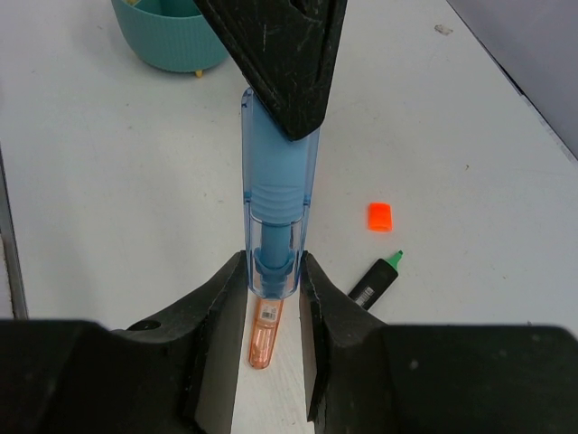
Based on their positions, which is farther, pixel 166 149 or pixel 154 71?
pixel 154 71

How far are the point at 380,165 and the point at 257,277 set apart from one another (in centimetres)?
34.7

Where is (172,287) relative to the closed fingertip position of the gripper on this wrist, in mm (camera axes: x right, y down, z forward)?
(-111, 48, 203)

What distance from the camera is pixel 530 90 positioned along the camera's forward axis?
1.858ft

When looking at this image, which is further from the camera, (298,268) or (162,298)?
(162,298)

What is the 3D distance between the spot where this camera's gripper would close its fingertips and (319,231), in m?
0.255

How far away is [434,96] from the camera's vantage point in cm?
51.7

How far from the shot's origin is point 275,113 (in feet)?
0.355

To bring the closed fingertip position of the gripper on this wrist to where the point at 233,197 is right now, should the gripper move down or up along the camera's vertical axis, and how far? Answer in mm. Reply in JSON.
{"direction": "up", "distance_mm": 45}

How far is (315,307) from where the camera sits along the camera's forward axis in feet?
0.294

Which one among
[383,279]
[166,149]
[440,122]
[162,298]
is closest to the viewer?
[162,298]

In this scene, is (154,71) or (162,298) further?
(154,71)

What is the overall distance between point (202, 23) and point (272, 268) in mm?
352

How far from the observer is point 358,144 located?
18.09 inches

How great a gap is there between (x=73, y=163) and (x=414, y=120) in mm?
433

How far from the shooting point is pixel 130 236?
1.199ft

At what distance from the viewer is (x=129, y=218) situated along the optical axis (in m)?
0.373

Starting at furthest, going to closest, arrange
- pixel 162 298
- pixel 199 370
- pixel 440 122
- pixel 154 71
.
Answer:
1. pixel 440 122
2. pixel 154 71
3. pixel 162 298
4. pixel 199 370

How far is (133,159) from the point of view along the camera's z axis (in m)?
0.400

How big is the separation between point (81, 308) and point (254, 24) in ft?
1.081

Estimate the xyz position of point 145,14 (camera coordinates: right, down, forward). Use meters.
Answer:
(-0.149, -0.216, 0.363)

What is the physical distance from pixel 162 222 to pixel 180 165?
0.073m

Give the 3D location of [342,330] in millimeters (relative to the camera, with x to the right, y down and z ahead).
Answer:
(11, 22, 73)

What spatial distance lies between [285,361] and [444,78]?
0.471 metres

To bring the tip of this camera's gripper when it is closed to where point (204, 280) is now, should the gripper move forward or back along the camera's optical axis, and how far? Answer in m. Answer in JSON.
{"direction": "forward", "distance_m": 0.211}

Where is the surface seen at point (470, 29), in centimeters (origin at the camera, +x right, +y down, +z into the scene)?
(32.0, -33.9, 61.5)

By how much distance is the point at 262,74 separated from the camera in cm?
10.2
